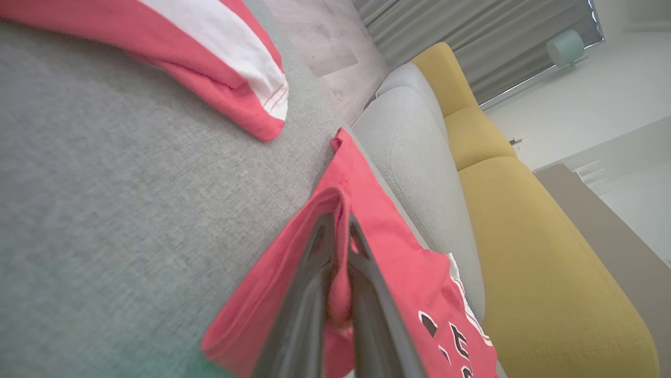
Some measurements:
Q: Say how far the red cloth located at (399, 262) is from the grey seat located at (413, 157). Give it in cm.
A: ~45.7 centimeters.
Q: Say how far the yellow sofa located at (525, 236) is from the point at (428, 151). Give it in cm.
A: ~48.5 centimeters.
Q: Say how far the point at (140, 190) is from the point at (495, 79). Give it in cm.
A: ~377.3 centimeters.
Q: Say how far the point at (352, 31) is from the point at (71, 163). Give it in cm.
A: ~271.5 centimeters.
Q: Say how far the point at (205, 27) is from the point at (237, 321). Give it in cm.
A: ~13.3 centimeters.
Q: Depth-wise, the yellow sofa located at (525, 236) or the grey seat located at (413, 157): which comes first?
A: The grey seat.
